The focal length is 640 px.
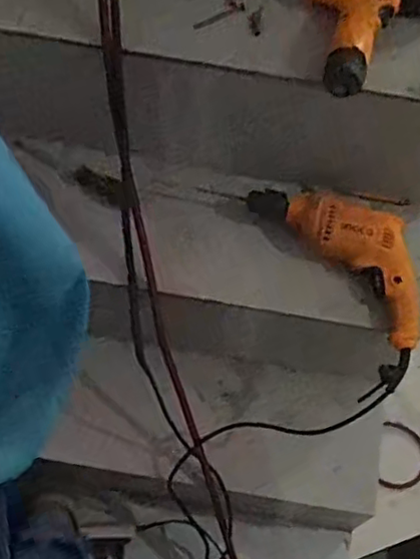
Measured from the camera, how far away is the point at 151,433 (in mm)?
1007

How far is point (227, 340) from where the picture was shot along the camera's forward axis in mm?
1095

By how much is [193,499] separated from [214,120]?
1.959 ft

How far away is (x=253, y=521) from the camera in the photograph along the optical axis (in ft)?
3.744

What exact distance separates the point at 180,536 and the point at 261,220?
60.4 centimetres

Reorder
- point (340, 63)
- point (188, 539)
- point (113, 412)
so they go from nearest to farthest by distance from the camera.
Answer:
point (340, 63) < point (113, 412) < point (188, 539)

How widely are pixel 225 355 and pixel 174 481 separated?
229mm

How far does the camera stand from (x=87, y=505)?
1.138m

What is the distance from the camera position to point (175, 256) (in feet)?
3.124

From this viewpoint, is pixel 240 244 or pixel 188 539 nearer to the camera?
pixel 240 244

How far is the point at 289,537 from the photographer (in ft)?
3.752

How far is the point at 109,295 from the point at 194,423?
24.7cm

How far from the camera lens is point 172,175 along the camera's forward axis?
980 mm

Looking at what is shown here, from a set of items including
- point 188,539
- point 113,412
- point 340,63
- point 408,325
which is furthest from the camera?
point 188,539

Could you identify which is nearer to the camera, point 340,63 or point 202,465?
point 340,63

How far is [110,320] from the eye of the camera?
3.147 feet

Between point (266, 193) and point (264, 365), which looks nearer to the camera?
point (266, 193)

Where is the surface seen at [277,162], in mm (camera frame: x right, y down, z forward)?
(104, -178, 1003)

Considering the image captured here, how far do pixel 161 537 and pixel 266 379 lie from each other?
358 millimetres

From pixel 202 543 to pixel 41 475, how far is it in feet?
1.039

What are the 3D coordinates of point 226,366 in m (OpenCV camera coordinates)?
(0.028, 0.150, 1.096)

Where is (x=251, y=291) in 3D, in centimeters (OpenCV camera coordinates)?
(6.2, 1.8, 95.5)

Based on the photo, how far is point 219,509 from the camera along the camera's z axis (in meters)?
1.001
